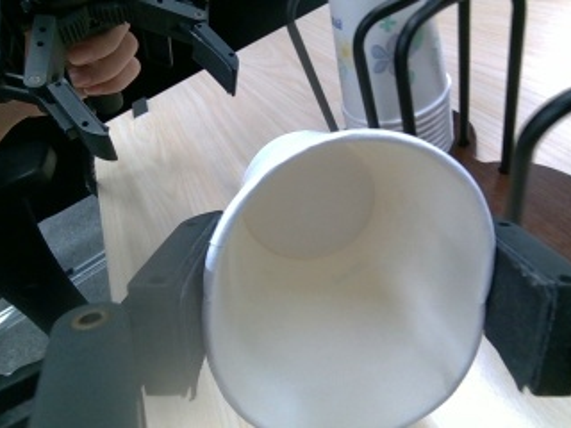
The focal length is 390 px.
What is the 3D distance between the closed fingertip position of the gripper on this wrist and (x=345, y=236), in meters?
0.035

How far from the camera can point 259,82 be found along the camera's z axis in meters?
0.456

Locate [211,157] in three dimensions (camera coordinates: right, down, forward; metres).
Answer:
(-0.071, -0.054, 0.381)

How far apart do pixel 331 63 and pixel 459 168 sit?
1.284ft

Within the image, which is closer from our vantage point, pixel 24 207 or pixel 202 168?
pixel 202 168

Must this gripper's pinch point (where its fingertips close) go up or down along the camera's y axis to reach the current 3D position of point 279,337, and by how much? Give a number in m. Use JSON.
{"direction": "down", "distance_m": 0.025}

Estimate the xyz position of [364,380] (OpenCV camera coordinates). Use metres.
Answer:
(0.019, 0.040, 0.092)

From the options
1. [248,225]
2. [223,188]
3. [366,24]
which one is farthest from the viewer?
[223,188]

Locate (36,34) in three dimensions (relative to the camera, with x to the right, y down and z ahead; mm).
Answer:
(-127, -92, 205)

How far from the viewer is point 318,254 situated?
0.149 m

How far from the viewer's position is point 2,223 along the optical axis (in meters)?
0.413

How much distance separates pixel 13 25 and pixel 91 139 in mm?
86

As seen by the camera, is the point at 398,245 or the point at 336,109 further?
the point at 336,109

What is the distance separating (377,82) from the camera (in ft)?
0.718

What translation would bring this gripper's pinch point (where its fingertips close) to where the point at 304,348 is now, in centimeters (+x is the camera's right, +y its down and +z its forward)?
(-1.1, 2.8, -1.4)

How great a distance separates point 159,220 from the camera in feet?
1.121

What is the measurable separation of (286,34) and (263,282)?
489 mm

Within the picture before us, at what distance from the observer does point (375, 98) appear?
22.6cm

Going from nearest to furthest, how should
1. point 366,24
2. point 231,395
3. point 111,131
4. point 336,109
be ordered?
point 231,395, point 366,24, point 336,109, point 111,131

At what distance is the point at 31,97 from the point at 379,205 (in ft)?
0.588

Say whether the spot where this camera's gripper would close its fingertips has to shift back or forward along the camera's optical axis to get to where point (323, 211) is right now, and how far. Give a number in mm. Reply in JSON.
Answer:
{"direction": "forward", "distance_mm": 28}

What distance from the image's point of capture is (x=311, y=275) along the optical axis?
0.135 m

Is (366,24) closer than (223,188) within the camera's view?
Yes

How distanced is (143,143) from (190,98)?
3.39 inches

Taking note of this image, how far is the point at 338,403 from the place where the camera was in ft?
0.286

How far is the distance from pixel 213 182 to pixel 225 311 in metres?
0.275

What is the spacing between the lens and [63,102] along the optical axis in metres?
0.191
